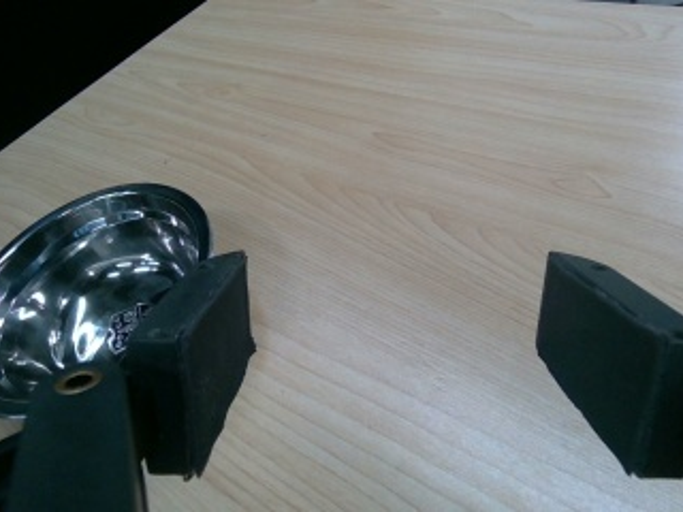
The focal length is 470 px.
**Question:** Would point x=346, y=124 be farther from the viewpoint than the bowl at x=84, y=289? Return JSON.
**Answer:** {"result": true}

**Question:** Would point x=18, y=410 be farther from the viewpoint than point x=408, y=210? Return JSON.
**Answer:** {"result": false}

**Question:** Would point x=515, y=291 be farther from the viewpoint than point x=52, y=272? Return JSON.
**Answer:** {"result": false}

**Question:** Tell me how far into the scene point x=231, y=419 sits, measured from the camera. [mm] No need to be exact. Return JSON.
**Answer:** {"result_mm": 219}

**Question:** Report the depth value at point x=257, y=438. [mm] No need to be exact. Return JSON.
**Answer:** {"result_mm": 211}

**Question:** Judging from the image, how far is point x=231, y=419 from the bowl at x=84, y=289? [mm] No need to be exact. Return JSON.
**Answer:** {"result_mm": 123}

